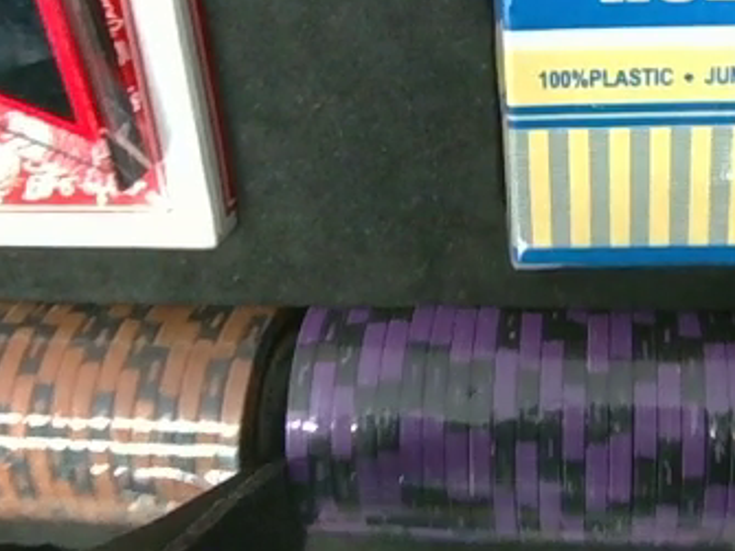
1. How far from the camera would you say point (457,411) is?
13.7 cm
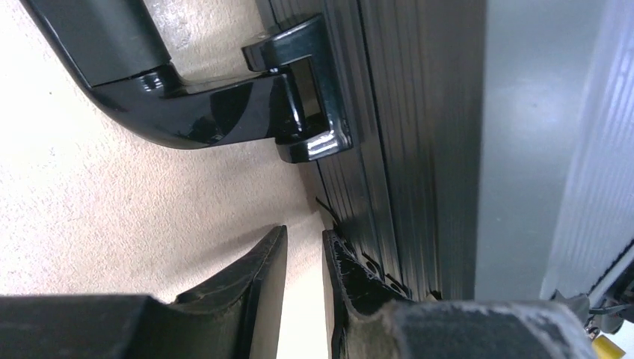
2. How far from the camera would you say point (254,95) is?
8.6 cm
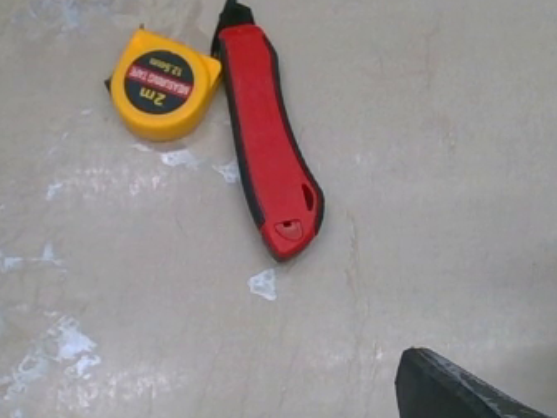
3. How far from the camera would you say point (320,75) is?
43.4 cm
